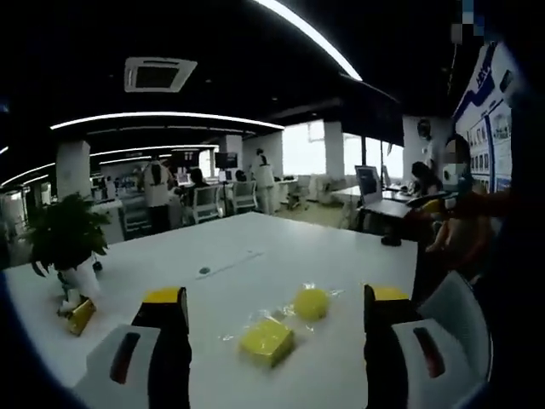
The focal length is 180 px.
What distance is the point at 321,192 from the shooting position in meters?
5.12

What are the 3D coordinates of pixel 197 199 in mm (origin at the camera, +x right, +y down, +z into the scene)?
(-1172, -72, 2506)

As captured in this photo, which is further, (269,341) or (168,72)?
(168,72)

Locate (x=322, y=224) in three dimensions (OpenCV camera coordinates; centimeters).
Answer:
(93.2, 39.8, 352.7)

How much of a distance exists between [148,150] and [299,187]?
5.14 metres

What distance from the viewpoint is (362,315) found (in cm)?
32.4

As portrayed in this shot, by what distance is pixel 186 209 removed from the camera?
2797 millimetres

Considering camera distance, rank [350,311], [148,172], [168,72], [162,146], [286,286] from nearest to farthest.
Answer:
[350,311] → [286,286] → [168,72] → [148,172] → [162,146]

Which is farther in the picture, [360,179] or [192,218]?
[192,218]

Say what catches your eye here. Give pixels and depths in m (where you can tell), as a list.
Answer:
- potted plant (66, 243)
- square yellow silicone block (266, 339): 0.254 m
- round yellow silicone block (312, 302): 0.355 m

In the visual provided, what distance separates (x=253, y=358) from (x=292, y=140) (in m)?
6.00

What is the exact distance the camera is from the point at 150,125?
367.5 centimetres

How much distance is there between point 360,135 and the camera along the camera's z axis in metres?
0.83

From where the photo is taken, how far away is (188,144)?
567.7 cm

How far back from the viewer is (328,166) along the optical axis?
199.49 inches

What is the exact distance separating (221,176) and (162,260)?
3.34 metres

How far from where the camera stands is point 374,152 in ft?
13.66

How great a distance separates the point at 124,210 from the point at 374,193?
3.31 metres
